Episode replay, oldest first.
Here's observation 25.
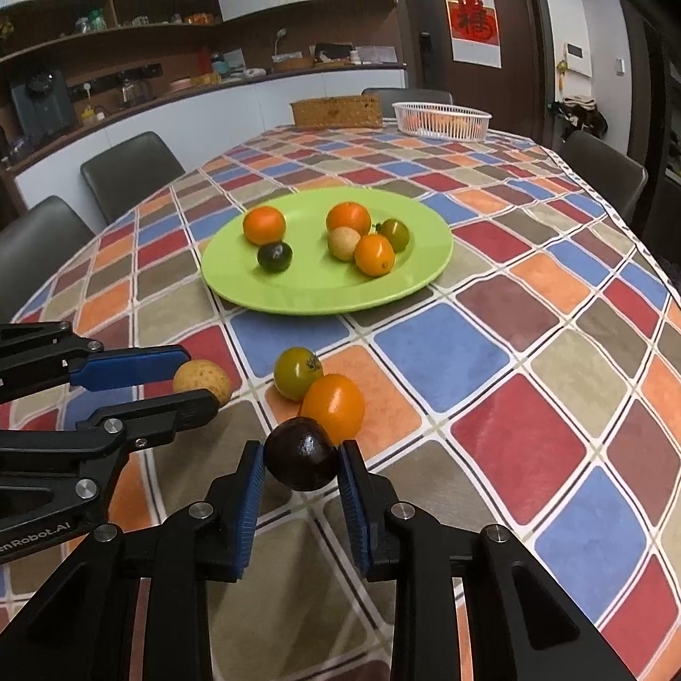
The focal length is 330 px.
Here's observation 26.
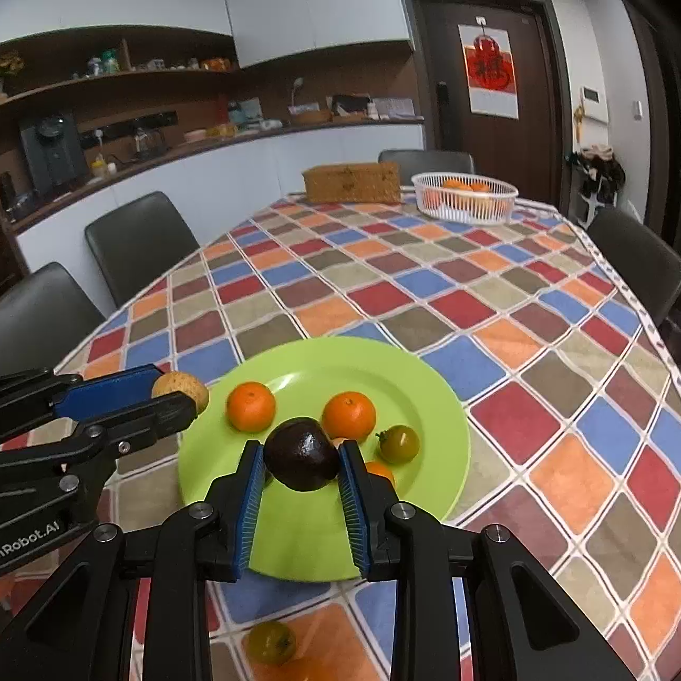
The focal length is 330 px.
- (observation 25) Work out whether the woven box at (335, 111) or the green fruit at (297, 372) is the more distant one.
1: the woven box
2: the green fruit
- 1
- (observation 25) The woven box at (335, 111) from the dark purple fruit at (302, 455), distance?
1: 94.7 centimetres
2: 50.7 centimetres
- 1
